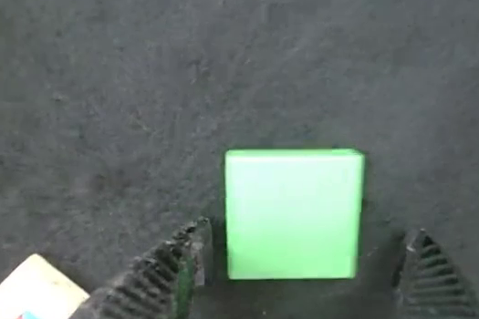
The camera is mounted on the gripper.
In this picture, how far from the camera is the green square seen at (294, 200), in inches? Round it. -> about 4 inches
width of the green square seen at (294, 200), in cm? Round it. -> about 4 centimetres
